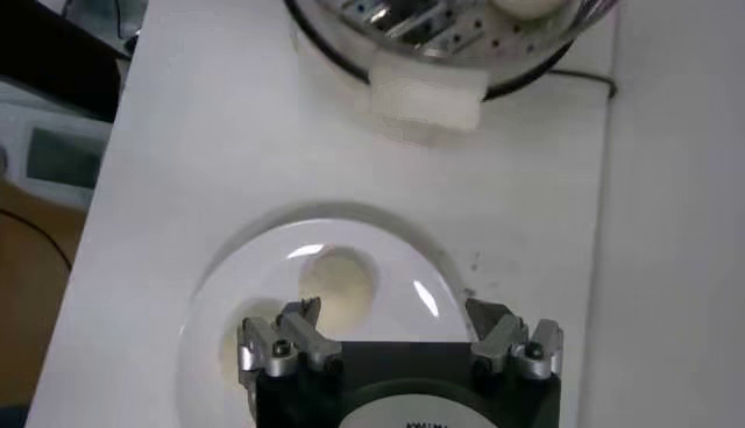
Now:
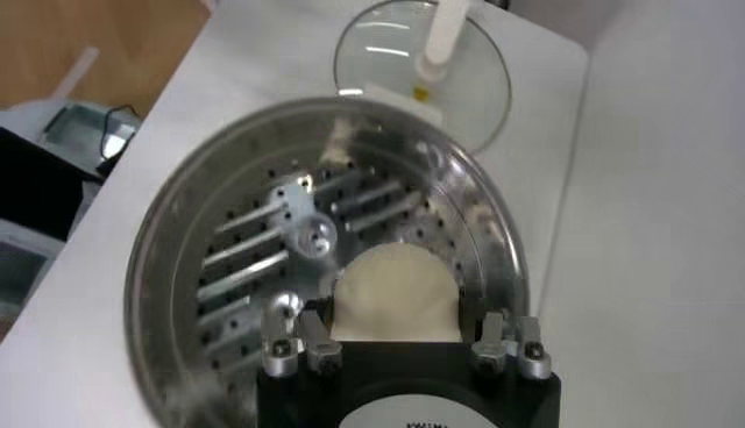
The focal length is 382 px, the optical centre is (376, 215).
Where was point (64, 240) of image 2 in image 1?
[115, 124]
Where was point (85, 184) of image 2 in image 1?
[119, 61]
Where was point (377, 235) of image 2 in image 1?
out of view
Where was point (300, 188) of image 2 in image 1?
out of view
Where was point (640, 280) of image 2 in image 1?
out of view
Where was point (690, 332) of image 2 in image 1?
out of view
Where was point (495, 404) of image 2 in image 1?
on the gripper
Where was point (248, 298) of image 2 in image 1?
out of view
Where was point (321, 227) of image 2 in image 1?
out of view
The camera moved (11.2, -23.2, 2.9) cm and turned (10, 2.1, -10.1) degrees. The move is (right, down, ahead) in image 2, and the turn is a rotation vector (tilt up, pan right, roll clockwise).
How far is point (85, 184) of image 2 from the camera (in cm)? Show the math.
In image 1: (119, 61)
Lens distortion: small
Without the rotation = (119, 61) rotated by (-10, -2.1, 10.1) degrees = (140, 90)
Disparity in y = 90 - 184 = -94 px
Pixels from centre = 90 - 215 = -125 px
Depth = (focal length · move down - pixels from centre · move ahead) / disparity = (382 · (-23.2) - (-125) · 2.9) / (-94) = (-8862.4 - (-362.5)) / (-94) = -8499.9 / (-94) = 90.4 cm
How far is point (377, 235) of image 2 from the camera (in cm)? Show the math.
In image 1: out of view, so can't triangulate
Estimated depth ≈ 36.4 cm
